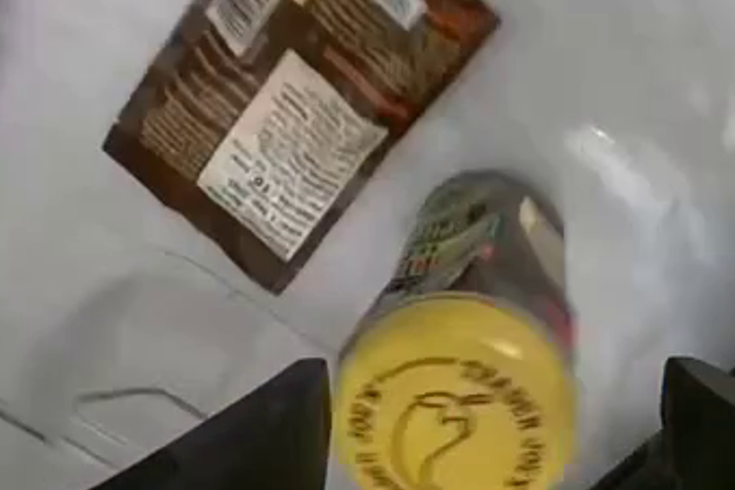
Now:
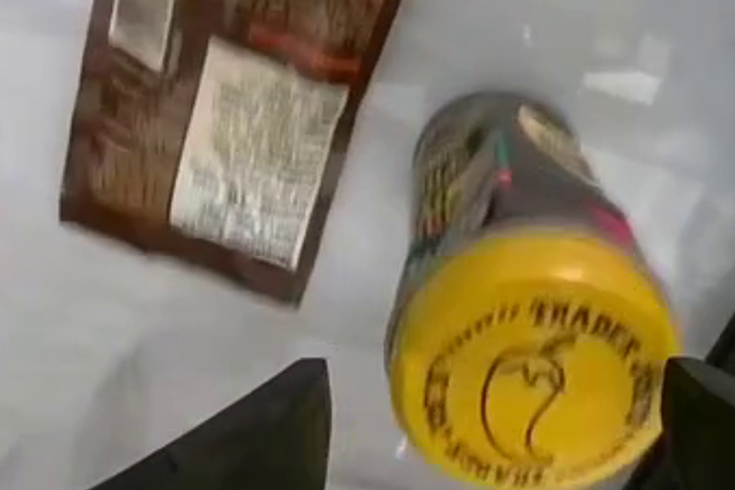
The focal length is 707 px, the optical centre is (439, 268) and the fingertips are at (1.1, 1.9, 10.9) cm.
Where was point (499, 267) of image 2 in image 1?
[453, 323]
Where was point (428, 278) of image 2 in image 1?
[394, 310]
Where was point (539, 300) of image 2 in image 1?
[474, 360]
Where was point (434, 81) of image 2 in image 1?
[464, 148]
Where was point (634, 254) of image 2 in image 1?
[566, 354]
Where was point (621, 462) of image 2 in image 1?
out of view
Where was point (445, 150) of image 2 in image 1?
[450, 210]
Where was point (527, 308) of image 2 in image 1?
[462, 363]
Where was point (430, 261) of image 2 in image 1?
[402, 297]
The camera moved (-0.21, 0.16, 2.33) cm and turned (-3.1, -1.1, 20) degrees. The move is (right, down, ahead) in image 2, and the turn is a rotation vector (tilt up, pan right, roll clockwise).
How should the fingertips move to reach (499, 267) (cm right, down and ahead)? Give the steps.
In image 1: (453, 323)
Lens distortion: small
With the camera's turn undone = (453, 323) rotated by (3.1, 1.1, -20) degrees = (478, 275)
Shift in x = 478 − 499 = -21 px
Pixels from centre = 478 − 439 = 39 px
Depth = (focal length × move right − pixels from centre × move ahead) ÷ shift = (707 × (-0.21) − 39 × 2.33) ÷ (-21) = (-148.47 − 90.87) ÷ (-21) = -239.34 ÷ (-21) = 11.4 cm
Right of the camera = (x − centre x) × depth ÷ focal length = (499 − 439) × 11.4 ÷ 707 = 1.0 cm
Down from the camera = (y − centre y) × depth ÷ focal length = (267 − 268) × 11.4 ÷ 707 = 0.0 cm
Offset = (right, down, depth) − fingertips = (1.0, 0.0, 11.4) − (1.1, 1.9, 10.9) = (-0.1, -1.9, 0.5) cm
Between the fingers? maybe
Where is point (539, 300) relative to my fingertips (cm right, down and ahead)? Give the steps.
In image 1: (474, 360)
Lens distortion: small
With the camera's turn undone = (474, 360) rotated by (3.1, 1.1, -20) degrees = (510, 302)
Shift in x = 510 − 539 = -29 px
Pixels from centre = 510 − 439 = 71 px
Depth = (focal length × move right − pixels from centre × move ahead) ÷ shift = (707 × (-0.21) − 71 × 2.33) ÷ (-29) = (-148.47 − 165.43) ÷ (-29) = -313.9 ÷ (-29) = 10.8 cm
Right of the camera = (x − centre x) × depth ÷ focal length = (539 − 439) × 10.8 ÷ 707 = 1.5 cm
Down from the camera = (y − centre y) × depth ÷ focal length = (300 − 268) × 10.8 ÷ 707 = 0.5 cm
Offset = (right, down, depth) − fingertips = (1.5, 0.5, 10.8) − (1.1, 1.9, 10.9) = (0.4, -1.4, -0.1) cm
Between the fingers? maybe
